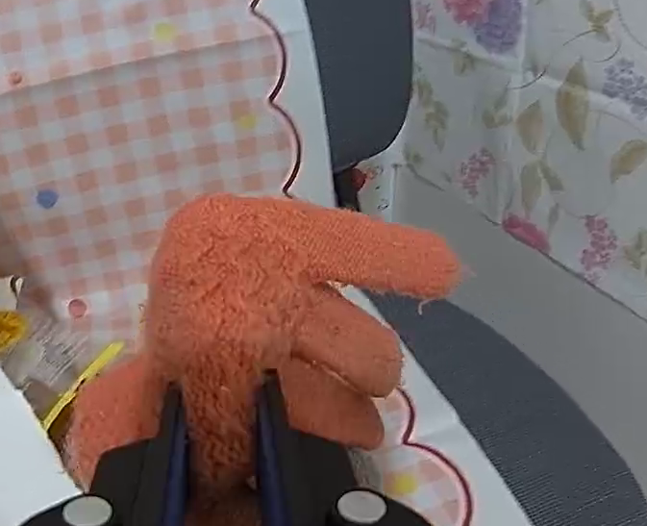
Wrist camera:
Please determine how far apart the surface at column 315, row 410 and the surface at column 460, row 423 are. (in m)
0.198 m.
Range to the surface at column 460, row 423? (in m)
0.325 m.
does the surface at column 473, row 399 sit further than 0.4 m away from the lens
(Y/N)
N.
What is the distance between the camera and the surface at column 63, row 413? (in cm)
30.5 cm.
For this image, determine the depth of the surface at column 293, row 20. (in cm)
41.4 cm.
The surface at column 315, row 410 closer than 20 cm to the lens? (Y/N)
Y.
